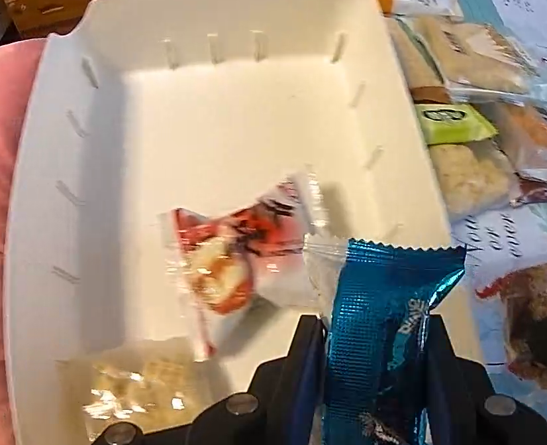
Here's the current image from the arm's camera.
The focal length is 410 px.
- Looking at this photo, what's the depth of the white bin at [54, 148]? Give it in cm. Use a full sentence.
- The estimated depth of the white bin at [54, 148] from the camera is 26.0 centimetres.
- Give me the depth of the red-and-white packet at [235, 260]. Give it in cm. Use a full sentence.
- From the viewpoint of this photo, the red-and-white packet at [235, 260] is 23.7 centimetres away.
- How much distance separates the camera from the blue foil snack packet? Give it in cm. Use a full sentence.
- Looking through the camera, the blue foil snack packet is about 10.8 centimetres away.
